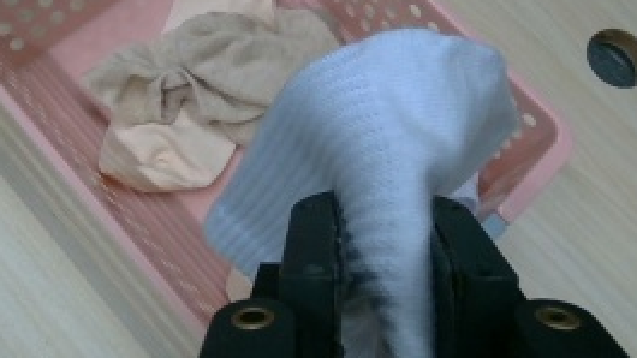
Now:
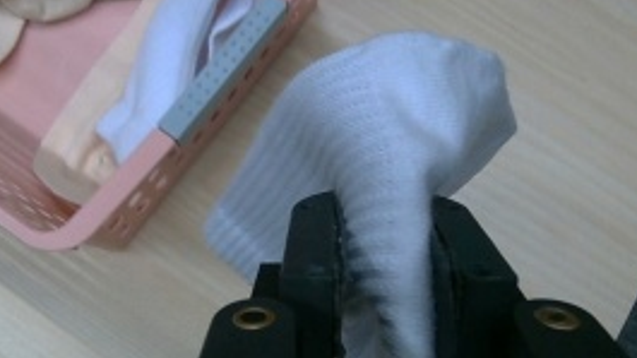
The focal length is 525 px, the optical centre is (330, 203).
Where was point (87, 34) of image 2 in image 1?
hidden
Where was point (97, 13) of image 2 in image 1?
hidden
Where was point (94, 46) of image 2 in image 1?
hidden
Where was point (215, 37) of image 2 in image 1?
hidden
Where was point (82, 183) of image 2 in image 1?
hidden
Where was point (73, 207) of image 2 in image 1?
hidden
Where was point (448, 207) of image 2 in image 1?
on the gripper
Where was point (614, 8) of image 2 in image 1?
out of view
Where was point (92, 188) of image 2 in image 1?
hidden
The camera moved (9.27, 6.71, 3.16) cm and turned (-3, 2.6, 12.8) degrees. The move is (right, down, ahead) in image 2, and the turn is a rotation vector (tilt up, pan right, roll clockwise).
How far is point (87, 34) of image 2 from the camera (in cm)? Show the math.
In image 1: hidden, so can't triangulate
Depth ≈ 30.5 cm
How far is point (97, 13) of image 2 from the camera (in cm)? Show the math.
In image 1: hidden, so can't triangulate
Depth ≈ 30.8 cm
